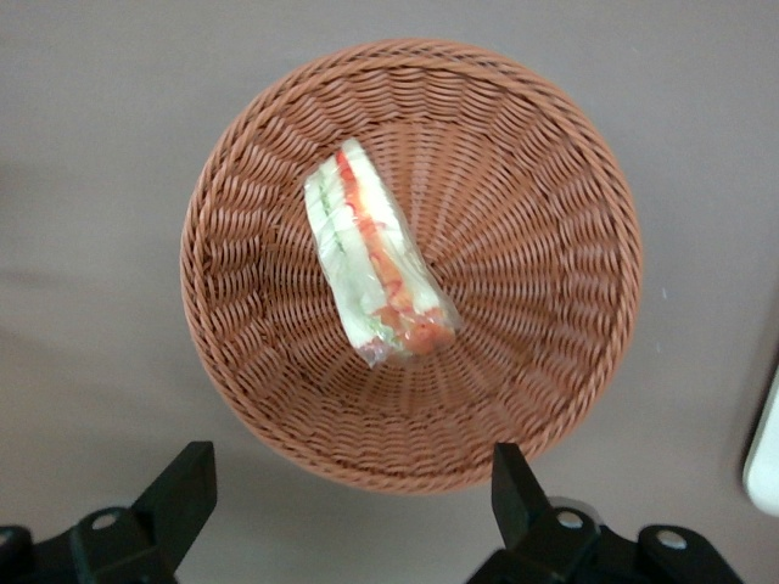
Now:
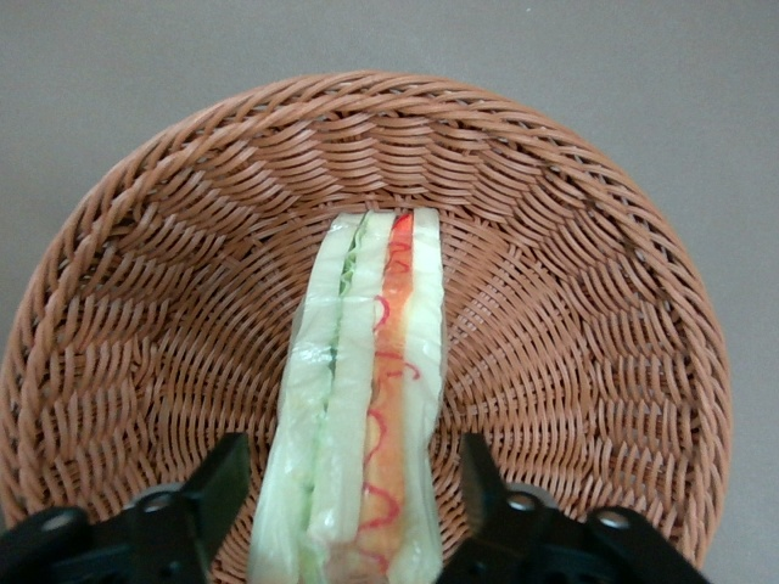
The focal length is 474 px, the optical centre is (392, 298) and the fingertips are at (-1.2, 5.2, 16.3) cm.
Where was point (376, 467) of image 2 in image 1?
[383, 274]
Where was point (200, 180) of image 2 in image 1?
[224, 213]
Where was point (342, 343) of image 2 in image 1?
[340, 236]
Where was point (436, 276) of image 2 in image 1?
[370, 172]
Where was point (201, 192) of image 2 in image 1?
[228, 219]
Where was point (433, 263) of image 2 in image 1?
[365, 166]
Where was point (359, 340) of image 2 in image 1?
[347, 229]
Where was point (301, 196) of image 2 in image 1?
[279, 184]
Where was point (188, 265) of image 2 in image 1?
[251, 264]
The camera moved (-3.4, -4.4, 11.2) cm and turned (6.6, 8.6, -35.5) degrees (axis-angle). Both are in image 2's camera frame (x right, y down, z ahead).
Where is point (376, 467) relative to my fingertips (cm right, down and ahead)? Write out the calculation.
Same point in image 1: (383, 274)
Lens distortion: small
Corrected for the turn = (383, 274) rotated by (-6.6, -8.6, 35.5) degrees = (315, 303)
Parallax in y = 303 - 467 = -164 px
Pixels from centre = 303 - 298 = 5 px
Depth = (focal length * move down - pixels from centre * move ahead) / parallax = (474 * (-4.4) - 5 * 11.2) / (-164) = (-2085.6 - 56) / (-164) = -2141.6 / (-164) = 13.1 cm
Right of the camera = (x - centre x) * depth / focal length = (376 - 392) * 13.1 / 474 = -0.4 cm
Down from the camera = (y - centre y) * depth / focal length = (467 - 298) * 13.1 / 474 = 4.7 cm
Offset = (right, down, depth) - fingertips = (-0.4, 4.7, 13.1) - (-1.2, 5.2, 16.3) = (0.8, -0.5, -3.2) cm
Between the fingers? maybe
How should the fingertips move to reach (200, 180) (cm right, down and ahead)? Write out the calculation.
Same point in image 1: (224, 213)
Lens distortion: small, but there's too little parallax to triangulate reliably
Depth: about 18.7 cm
Right of the camera = (x - centre x) * depth / focal length = (200 - 392) * 18.7 / 474 = -7.6 cm
Down from the camera = (y - centre y) * depth / focal length = (180 - 298) * 18.7 / 474 = -4.7 cm
Offset = (right, down, depth) - fingertips = (-7.6, -4.7, 18.7) - (-1.2, 5.2, 16.3) = (-6.4, -9.9, 2.4) cm
Between the fingers? no
